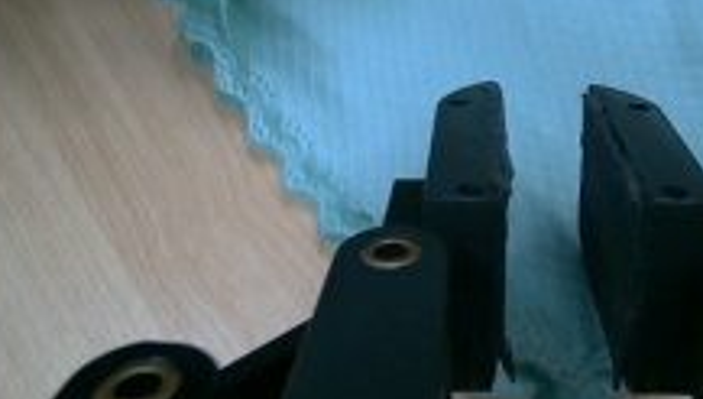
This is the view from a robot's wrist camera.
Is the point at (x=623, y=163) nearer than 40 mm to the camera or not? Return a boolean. false
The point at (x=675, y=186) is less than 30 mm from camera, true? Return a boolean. false
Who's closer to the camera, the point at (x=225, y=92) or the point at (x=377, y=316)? point at (x=377, y=316)
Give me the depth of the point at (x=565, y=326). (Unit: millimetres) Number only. 98
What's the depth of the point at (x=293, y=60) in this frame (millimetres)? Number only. 151
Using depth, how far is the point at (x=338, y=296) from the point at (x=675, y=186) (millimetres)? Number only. 36
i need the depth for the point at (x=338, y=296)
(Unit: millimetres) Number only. 66
